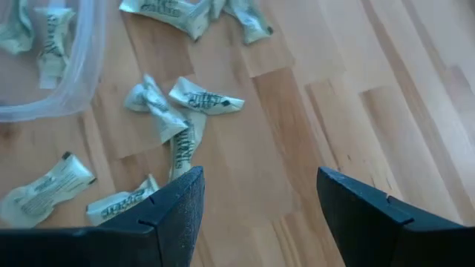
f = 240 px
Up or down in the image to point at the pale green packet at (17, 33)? Up
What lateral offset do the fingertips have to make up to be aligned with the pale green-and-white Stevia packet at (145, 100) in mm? Left: 86 mm
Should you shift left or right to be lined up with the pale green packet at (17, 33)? Left
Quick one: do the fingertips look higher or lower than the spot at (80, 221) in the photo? Higher
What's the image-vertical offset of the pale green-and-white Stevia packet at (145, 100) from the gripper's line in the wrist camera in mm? Up: 14 mm
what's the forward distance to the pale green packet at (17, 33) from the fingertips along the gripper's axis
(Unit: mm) About 110 mm
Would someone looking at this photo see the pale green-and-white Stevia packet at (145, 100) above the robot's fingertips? Yes
